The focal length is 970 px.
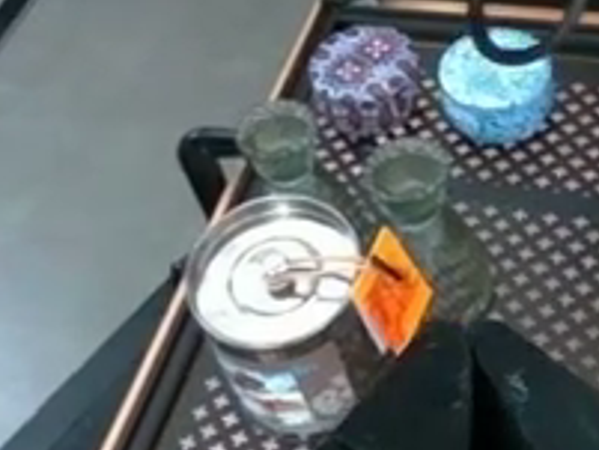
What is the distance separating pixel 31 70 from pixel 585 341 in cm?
196.0

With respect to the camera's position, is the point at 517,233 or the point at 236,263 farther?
the point at 517,233

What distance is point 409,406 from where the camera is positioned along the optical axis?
0.081m

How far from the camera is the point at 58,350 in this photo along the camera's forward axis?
1716mm

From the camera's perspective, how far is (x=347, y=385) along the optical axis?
42.1 centimetres

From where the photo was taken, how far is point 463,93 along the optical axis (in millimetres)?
513

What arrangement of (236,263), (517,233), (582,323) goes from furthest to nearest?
(517,233)
(582,323)
(236,263)

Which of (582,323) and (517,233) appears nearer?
(582,323)

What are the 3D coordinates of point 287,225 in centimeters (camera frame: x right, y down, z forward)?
(-0.4, 0.0, 41.5)

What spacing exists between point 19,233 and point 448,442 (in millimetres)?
1913

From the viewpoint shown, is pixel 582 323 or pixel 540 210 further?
pixel 540 210

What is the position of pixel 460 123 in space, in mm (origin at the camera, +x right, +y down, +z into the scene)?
(88, -55, 520)

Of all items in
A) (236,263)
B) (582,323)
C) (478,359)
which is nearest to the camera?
(478,359)

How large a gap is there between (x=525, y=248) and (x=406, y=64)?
0.411ft

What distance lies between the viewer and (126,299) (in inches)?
69.16

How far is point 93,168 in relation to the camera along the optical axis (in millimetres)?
1981

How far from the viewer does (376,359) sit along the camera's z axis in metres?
0.424

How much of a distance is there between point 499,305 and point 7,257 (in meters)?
1.539

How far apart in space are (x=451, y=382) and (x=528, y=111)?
0.456 metres

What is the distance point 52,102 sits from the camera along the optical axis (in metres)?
2.133

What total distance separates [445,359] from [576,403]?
15 millimetres

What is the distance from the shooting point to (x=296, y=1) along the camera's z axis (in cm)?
219.2

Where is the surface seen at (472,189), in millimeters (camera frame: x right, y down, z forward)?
(96, -20, 524)
